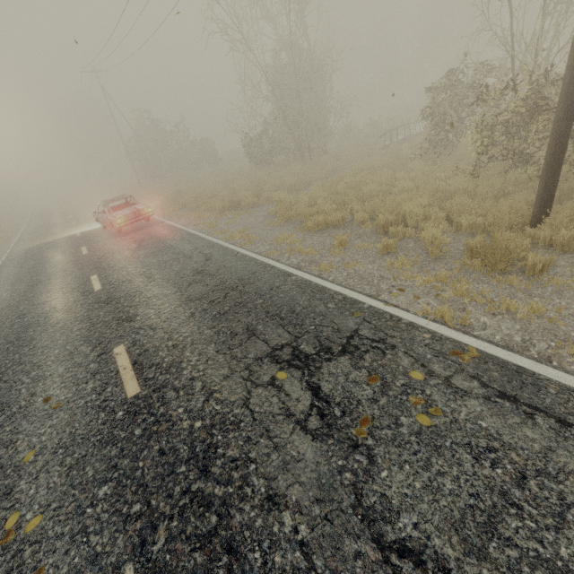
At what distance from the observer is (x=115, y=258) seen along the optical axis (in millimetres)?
9922

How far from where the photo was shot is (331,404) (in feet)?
10.4

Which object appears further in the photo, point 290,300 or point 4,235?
point 4,235

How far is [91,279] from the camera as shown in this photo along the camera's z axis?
8586mm

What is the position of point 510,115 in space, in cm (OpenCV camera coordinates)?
(565, -434, 725)

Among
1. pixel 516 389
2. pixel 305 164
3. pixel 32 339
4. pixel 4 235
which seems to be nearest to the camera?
pixel 516 389

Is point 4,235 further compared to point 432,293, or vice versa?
point 4,235

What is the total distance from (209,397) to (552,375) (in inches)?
151

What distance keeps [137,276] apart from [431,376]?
754 cm

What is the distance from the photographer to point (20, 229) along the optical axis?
2581cm

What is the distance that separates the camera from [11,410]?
431 centimetres

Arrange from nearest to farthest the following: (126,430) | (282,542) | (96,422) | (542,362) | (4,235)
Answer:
(282,542) → (542,362) → (126,430) → (96,422) → (4,235)

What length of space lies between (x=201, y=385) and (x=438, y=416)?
2823 mm

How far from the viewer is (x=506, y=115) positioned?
7.57m

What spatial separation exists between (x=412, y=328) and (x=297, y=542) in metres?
2.82

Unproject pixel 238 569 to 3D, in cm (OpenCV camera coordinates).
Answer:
(-36, 210, 213)

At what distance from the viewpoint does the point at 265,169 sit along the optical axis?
20172mm

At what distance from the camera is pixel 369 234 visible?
7523mm

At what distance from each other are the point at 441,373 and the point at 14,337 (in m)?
8.50

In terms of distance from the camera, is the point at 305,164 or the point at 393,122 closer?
the point at 305,164

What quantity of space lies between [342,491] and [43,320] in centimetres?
772

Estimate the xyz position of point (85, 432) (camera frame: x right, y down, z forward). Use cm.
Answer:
(-252, 182, 359)
